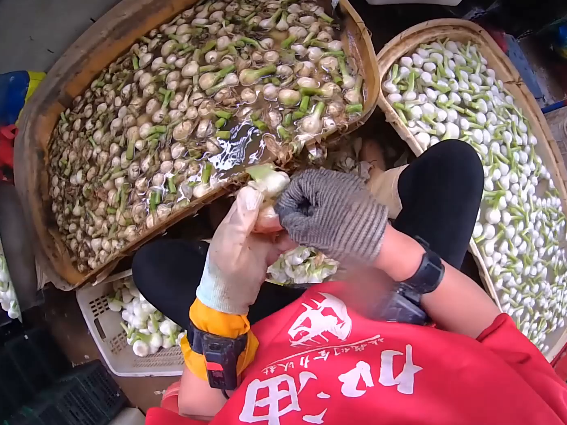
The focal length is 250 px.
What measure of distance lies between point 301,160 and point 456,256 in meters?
0.360

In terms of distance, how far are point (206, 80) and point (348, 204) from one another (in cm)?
56.5

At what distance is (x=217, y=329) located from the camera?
0.817 feet

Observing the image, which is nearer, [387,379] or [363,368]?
[387,379]

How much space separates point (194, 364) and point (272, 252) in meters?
0.175

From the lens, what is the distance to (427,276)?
0.218 metres

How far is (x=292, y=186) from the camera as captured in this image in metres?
0.250

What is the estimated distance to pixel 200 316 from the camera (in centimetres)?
24.8

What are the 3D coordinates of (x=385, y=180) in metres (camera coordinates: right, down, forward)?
(0.267, -0.087, 0.617)

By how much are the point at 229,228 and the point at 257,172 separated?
0.234ft

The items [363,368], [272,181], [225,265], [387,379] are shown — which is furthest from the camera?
[272,181]

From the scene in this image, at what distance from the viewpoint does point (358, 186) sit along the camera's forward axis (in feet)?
0.741

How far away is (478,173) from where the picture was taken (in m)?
0.343

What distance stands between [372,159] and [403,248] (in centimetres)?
57.4

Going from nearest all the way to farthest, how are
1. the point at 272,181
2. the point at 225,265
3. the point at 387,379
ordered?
the point at 387,379 → the point at 225,265 → the point at 272,181

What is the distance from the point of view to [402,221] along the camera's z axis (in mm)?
424

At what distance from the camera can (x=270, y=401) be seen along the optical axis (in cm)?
17.4

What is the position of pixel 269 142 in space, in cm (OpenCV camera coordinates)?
(-3.5, -16.6, 58.1)

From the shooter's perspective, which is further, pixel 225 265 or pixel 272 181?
pixel 272 181

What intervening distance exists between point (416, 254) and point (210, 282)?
0.212m

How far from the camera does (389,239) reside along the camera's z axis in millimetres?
238

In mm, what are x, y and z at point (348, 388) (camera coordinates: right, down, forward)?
(54, 157, 177)
